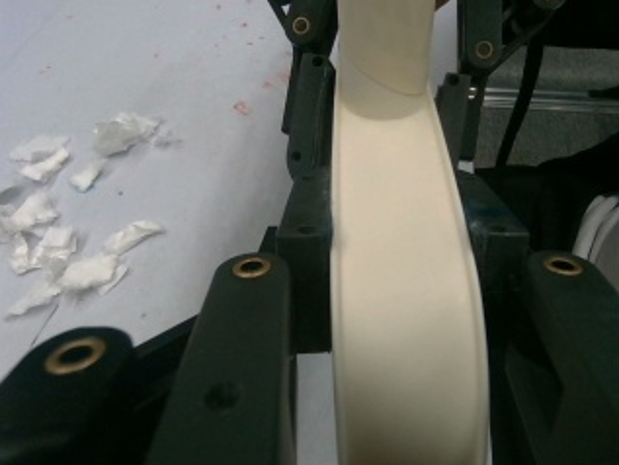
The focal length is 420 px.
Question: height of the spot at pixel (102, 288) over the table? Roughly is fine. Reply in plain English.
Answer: Relative to the table, the height of the spot at pixel (102, 288) is 0 inches.

